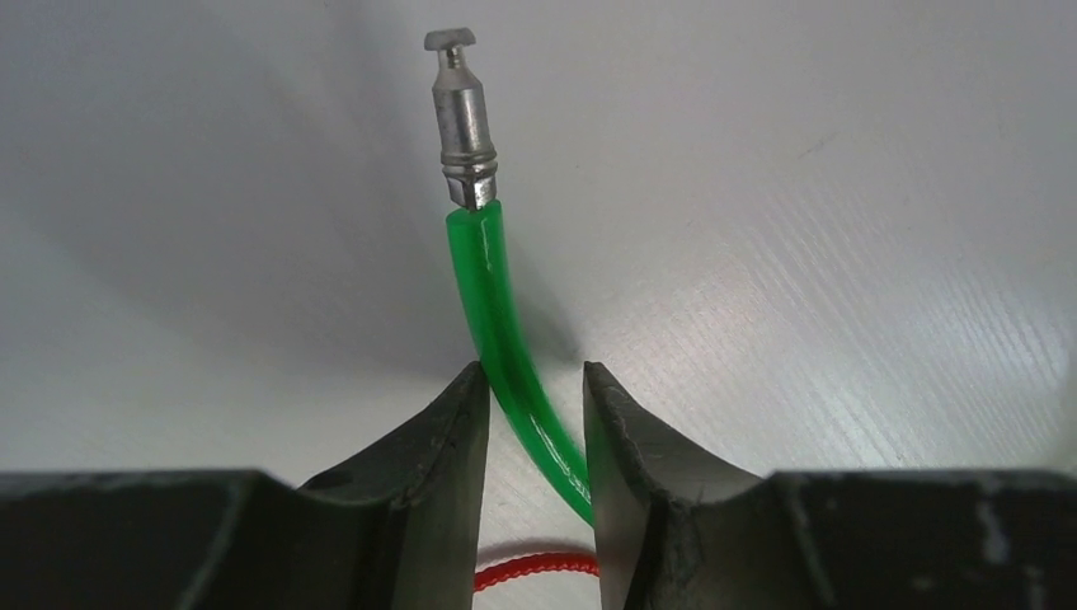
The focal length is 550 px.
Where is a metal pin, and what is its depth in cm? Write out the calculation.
Position in the image: (469, 155)
Edge pixels: (438, 123), (486, 116)
Span in the image = √((486 - 438)² + (123 - 116)²) = 49 px
Real span ≈ 1.0 cm
Distance from the camera = focal length × real span / span in the image = 550 × 1.0 / 49 = 11.2 cm
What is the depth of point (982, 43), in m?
0.141
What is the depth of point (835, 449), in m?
0.180
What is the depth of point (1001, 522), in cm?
3.2
